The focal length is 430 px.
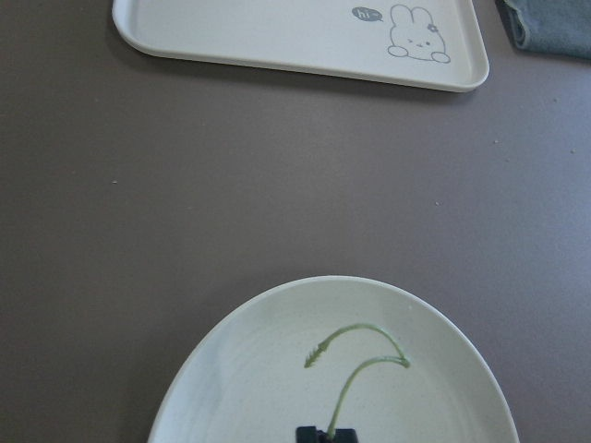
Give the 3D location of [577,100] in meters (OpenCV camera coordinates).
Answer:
(0.264, -0.116, 0.400)

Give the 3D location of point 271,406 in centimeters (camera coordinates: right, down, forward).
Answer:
(-1.4, 10.1, 23.7)

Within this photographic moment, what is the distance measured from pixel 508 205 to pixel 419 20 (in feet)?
0.61

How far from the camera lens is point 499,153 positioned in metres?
0.35

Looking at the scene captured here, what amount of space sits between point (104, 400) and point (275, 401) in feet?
0.29

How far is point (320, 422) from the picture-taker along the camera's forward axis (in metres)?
0.24

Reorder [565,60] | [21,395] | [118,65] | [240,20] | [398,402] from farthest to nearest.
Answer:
1. [565,60]
2. [240,20]
3. [118,65]
4. [398,402]
5. [21,395]

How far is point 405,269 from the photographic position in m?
0.29

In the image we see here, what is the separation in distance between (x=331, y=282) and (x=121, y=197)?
13.8 centimetres

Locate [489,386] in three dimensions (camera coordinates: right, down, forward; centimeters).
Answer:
(11.2, 9.4, 24.8)

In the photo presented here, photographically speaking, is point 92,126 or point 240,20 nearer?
point 92,126

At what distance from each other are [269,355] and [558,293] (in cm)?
22.0

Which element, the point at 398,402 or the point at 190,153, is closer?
the point at 398,402

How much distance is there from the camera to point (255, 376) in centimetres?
24.0

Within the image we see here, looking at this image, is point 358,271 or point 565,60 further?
point 565,60

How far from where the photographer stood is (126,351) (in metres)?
0.23

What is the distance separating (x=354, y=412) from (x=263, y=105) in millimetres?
214

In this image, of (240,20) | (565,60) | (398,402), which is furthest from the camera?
(565,60)

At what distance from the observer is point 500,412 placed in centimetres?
24.5

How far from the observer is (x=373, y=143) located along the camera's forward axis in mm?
325

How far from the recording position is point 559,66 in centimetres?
41.3

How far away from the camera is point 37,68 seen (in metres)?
0.28
